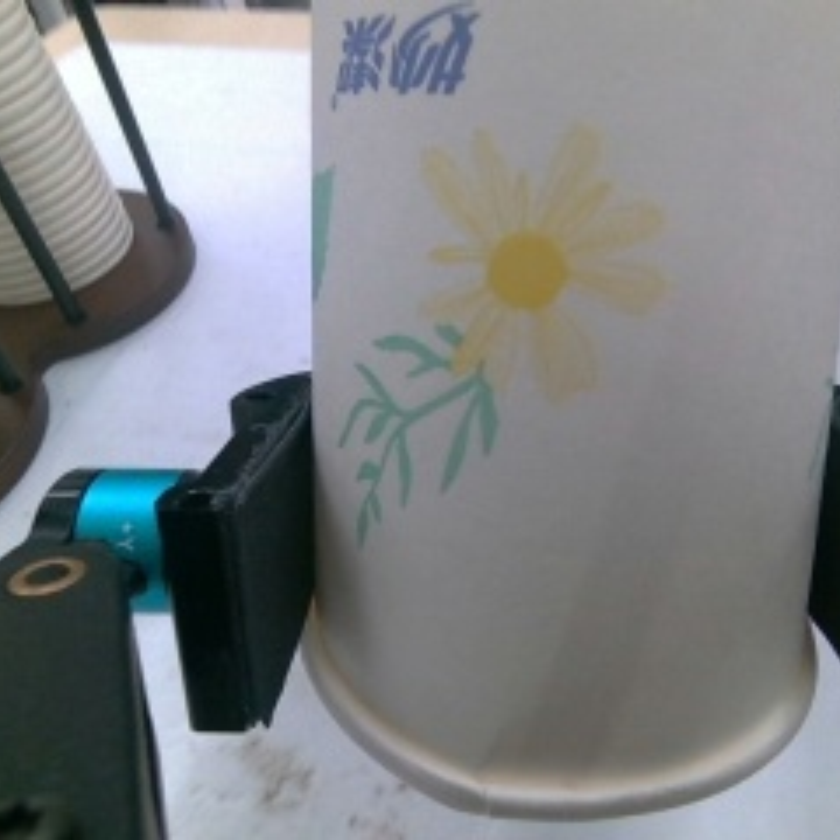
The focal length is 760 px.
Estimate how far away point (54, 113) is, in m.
0.270
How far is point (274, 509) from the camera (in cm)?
8.1
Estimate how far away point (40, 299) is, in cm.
29.7
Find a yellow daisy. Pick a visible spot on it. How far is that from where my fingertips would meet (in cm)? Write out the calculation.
Where the fingertips would meet: pixel (544, 470), depth ≈ 11.4 cm
Yellow daisy: pixel (547, 236), depth ≈ 6.6 cm
Ahead = object depth − fingertip depth = 6.6 − 11.4 = -4.8 cm
Right of the fingertips ≈ -0.4 cm
Down from the fingertips ≈ -2.3 cm
Distance = √(ahead² + right² + down²) = √((-4.8)² + (-0.4)² + (-2.3)²) = 5.3 cm
